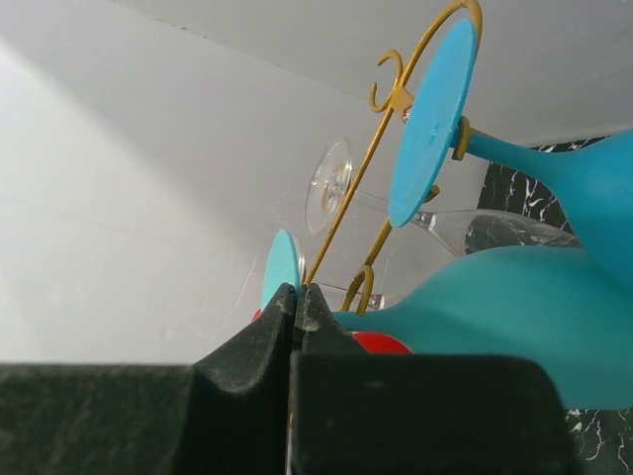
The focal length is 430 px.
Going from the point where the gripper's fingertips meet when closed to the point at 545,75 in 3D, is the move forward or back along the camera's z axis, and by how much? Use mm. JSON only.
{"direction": "forward", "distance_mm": 294}

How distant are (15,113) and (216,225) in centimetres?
29.2

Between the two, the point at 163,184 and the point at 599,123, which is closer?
the point at 599,123

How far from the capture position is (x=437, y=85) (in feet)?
0.557

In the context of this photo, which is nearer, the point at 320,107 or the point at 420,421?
the point at 420,421

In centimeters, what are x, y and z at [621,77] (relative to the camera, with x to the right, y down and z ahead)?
(29.1, -15.2, 40.3)

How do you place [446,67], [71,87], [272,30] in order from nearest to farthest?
[446,67] < [272,30] < [71,87]

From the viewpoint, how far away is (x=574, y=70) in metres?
0.417

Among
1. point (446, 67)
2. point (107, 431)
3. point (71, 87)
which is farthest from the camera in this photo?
point (71, 87)

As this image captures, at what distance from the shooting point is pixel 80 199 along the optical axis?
583 millimetres

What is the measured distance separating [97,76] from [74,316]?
328mm

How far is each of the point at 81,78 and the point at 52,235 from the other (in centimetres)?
21.2

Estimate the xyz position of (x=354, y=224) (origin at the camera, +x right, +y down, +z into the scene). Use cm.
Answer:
(6.0, -2.1, 68.0)

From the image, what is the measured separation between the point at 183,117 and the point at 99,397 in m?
0.626

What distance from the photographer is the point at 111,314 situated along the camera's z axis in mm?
605

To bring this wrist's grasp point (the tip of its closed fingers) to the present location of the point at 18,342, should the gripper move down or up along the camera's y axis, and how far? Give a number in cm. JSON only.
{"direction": "down", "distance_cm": 12.4}

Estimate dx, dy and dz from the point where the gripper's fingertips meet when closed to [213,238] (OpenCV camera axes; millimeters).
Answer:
(-145, -17, 481)

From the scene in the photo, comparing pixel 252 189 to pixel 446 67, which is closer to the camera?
pixel 446 67

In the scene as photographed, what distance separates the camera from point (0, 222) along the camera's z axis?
0.564m

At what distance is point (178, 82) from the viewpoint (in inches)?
23.61

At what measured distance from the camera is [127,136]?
0.590 meters

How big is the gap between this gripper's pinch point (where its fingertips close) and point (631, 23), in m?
0.361

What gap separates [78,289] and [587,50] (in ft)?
2.152

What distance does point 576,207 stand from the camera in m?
0.159

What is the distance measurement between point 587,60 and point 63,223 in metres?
0.642

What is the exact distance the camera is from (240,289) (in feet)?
2.116

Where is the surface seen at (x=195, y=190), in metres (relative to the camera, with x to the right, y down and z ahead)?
(-0.174, -0.067, 0.618)
